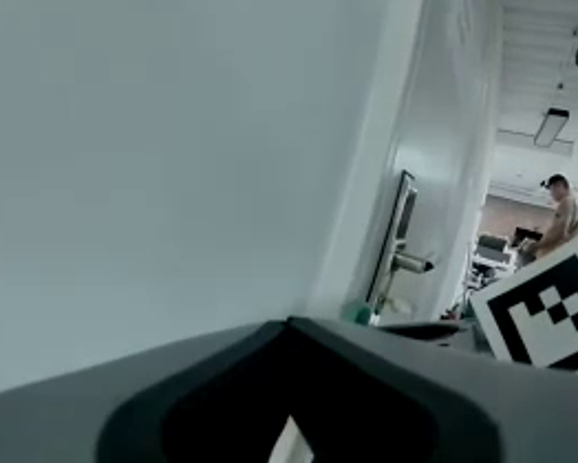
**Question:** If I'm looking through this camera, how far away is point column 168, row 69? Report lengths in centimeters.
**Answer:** 13.4cm

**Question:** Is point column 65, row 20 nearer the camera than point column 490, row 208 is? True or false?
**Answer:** true

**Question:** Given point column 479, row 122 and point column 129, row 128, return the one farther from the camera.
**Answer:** point column 479, row 122

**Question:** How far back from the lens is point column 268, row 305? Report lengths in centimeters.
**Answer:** 27.9cm

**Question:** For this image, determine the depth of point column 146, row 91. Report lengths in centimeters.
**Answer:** 13.0cm

